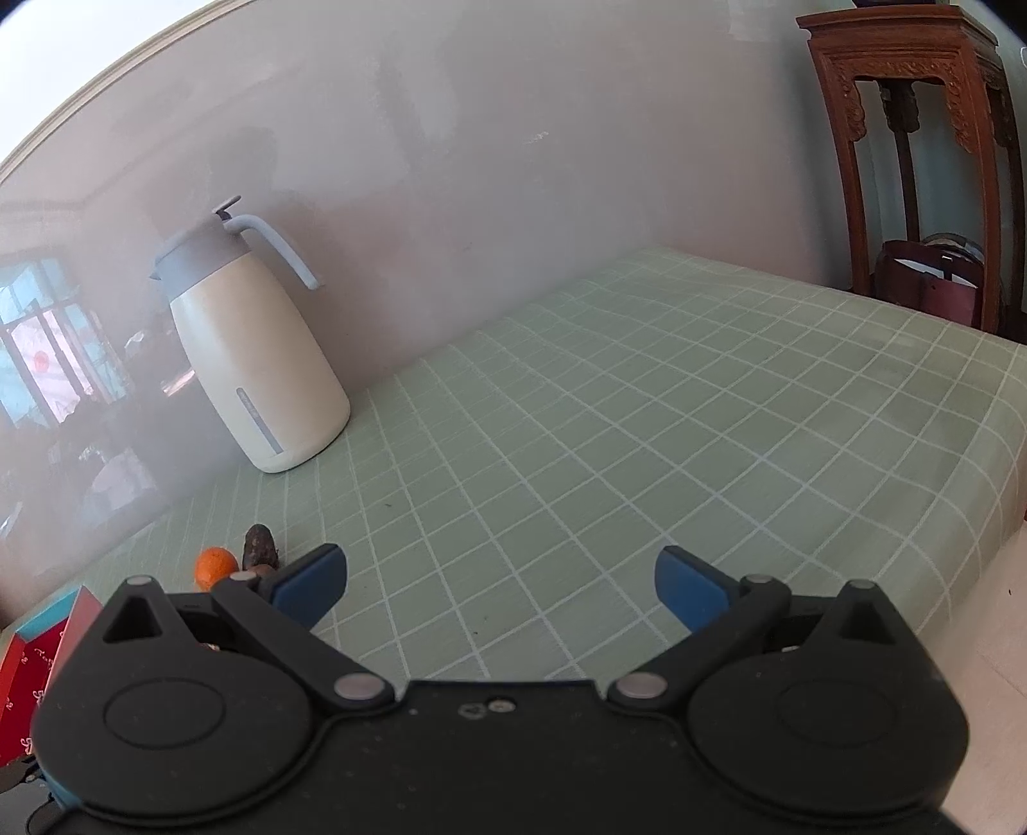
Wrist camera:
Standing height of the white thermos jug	25 cm
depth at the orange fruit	31 cm
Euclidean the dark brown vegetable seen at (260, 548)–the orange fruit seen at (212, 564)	5 cm
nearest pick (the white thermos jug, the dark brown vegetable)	the dark brown vegetable
